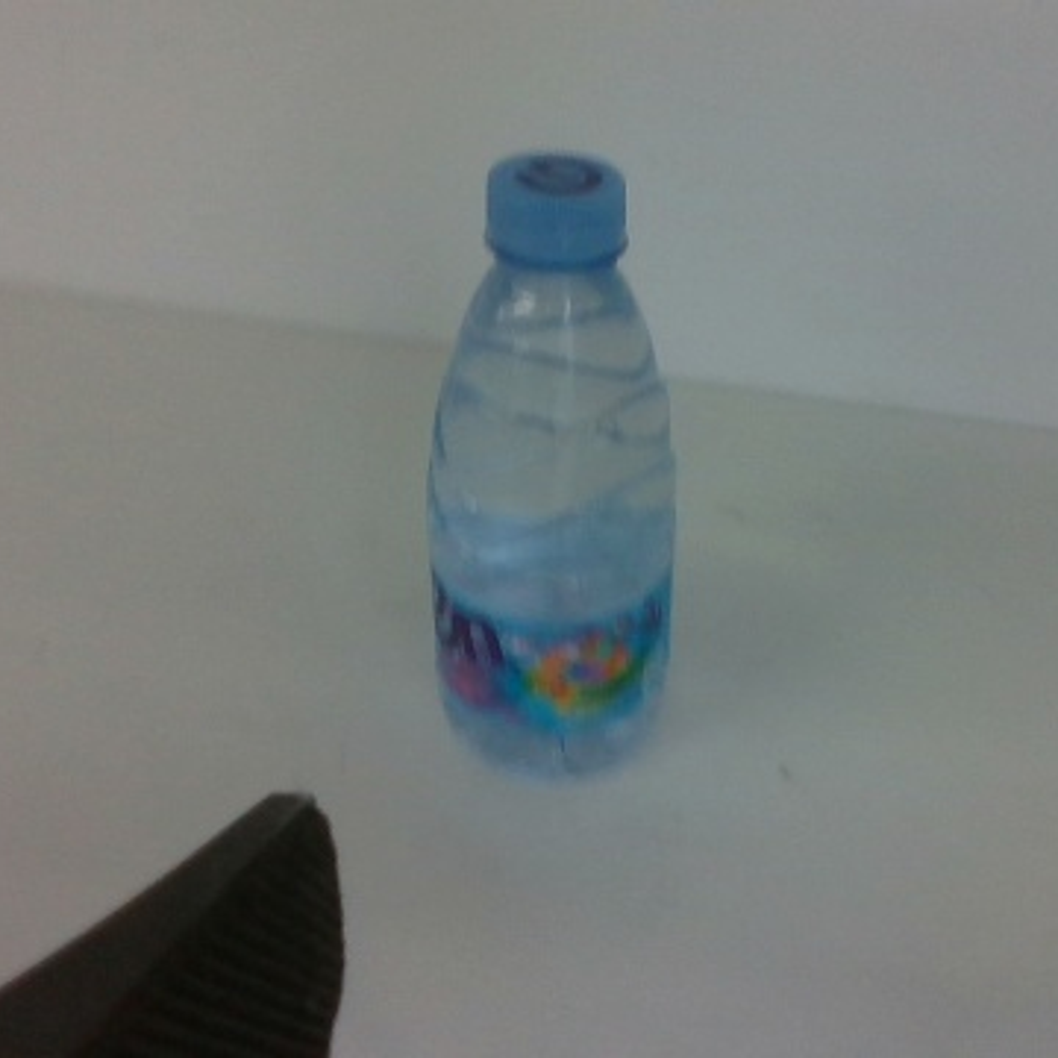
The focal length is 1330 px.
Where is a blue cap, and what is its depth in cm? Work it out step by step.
Position in the image: (556, 192)
Edges: (489, 210), (624, 210)
Span in the image = 624 − 489 = 135 px
Actual span ≈ 3.1 cm
Distance = focal length × actual span ÷ span in the image = 1330 × 3.1 ÷ 135 = 30.5 cm
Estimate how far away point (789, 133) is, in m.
0.52
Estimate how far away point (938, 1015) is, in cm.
32.7
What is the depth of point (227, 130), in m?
0.55
